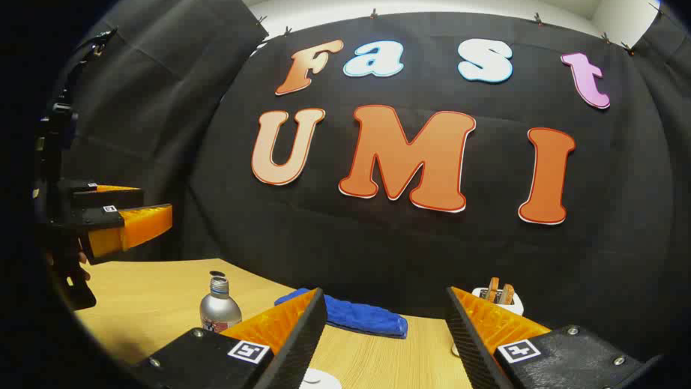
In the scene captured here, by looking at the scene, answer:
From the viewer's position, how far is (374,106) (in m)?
0.709

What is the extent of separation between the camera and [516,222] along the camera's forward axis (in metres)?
0.491

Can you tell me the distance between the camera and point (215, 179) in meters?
0.920

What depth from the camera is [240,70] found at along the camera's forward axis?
107.7 cm

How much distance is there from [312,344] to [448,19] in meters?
1.170

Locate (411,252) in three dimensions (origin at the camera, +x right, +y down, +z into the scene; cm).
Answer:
(17.6, 18.0, 61.6)

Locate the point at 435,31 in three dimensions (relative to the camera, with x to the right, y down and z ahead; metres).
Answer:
(0.326, -0.743, 0.691)

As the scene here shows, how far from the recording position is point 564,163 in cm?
42.4

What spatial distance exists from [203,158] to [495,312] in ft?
3.882

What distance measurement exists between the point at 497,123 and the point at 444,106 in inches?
6.50

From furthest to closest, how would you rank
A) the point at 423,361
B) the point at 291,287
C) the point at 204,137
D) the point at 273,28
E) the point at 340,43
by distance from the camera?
the point at 273,28 → the point at 204,137 → the point at 340,43 → the point at 291,287 → the point at 423,361

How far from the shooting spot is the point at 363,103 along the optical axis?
0.734 metres

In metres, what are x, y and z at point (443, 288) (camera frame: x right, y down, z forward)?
(0.260, 0.299, 0.577)

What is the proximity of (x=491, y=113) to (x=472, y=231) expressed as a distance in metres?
0.379

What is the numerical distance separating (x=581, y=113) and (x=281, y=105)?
1.076 meters

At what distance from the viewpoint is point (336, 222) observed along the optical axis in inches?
27.83

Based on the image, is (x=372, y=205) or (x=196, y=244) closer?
(x=372, y=205)

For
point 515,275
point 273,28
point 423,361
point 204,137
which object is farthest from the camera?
point 273,28

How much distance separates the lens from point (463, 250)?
55.5cm

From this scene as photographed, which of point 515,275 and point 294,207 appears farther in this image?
point 294,207

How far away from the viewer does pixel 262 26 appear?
113.9 cm

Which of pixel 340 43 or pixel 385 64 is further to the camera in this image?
pixel 340 43

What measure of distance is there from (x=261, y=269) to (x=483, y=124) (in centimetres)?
88.8
